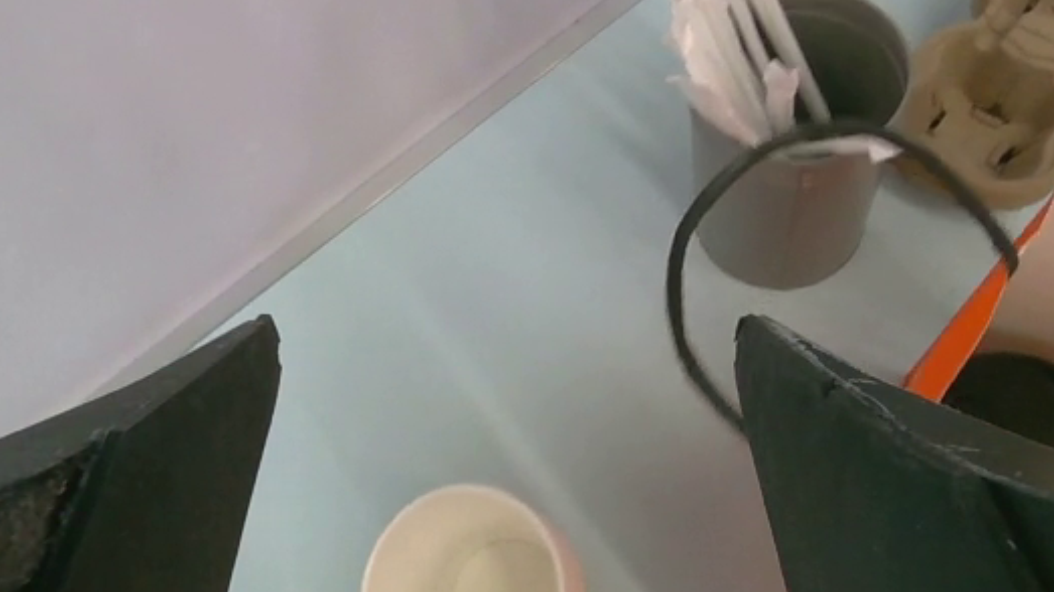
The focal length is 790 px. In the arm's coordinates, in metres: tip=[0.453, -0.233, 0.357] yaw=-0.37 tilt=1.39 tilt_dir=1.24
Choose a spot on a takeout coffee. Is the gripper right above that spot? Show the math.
Takeout coffee: pixel (1030, 401)
Going straight down, the gripper lands at: (654, 558)
Offset right in the image: about 0.170 m
Offset up in the image: about 0.040 m
Image right, in the arm's axes = (cos(yaw), sin(yaw)) = (cos(-0.37), sin(-0.37)) = (0.932, -0.362)
Image up, in the arm's axes = (-sin(yaw), cos(yaw)) = (0.362, 0.932)
Move = offset right * image right + offset up * image up = 0.170 * (0.932, -0.362) + 0.040 * (0.362, 0.932) = (0.173, -0.024) m
Target = tip + move = (0.453, -0.233) + (0.173, -0.024) = (0.626, -0.257) m
Length of the move = sqrt(0.173^2 + (-0.024)^2) = 0.175 m
Lined up (within 0.02 m)? 0.175 >= 0.02, so no
